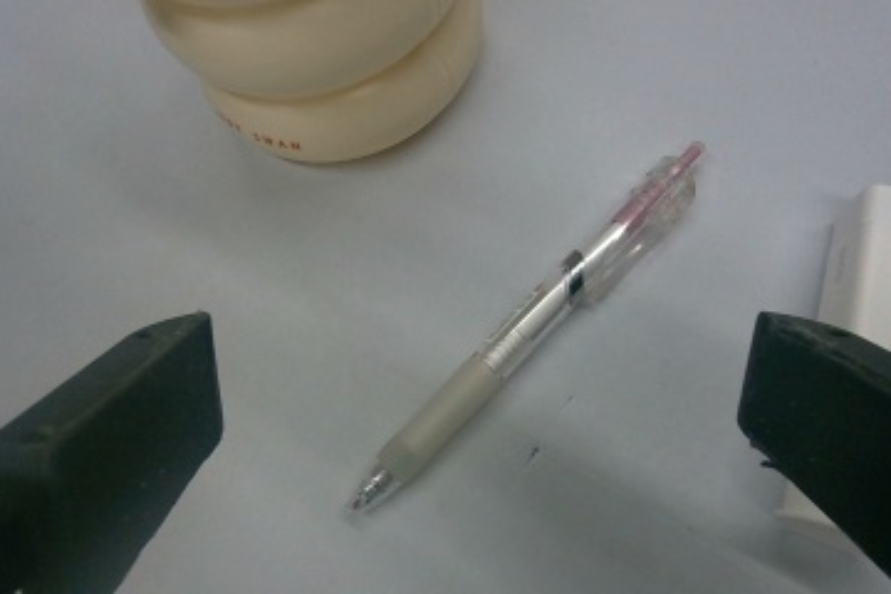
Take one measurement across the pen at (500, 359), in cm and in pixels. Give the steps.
Real size ≈ 14.7 cm
Opposite edges: (352, 508), (697, 163)
Size in pixels = sqrt((697 - 352)^2 + (508 - 163)^2) = 488 px
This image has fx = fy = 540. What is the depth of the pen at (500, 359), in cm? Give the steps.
Distance = focal length * real size / size in pixels = 540 * 14.7 / 488 = 16.3 cm
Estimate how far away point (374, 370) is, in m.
0.163
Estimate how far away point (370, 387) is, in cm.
16.1
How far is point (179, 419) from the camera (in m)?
0.078
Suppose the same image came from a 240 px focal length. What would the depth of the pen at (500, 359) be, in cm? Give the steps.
Distance = focal length * real size / size in pixels = 240 * 14.7 / 488 = 7.2 cm
